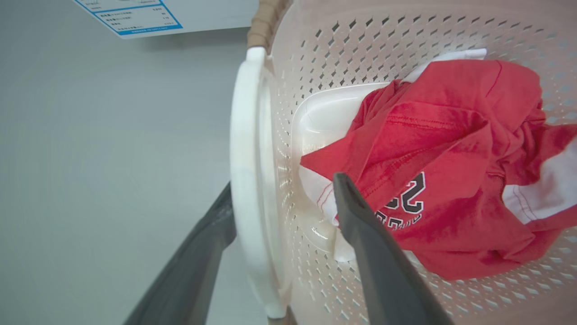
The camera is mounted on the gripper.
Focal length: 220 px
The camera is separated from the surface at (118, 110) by 22.1 cm.
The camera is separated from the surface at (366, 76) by 20.3 cm.
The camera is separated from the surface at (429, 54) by 18.7 cm.
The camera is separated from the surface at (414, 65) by 19.6 cm.
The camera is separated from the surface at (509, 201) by 17.3 cm.
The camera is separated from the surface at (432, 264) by 17.1 cm.
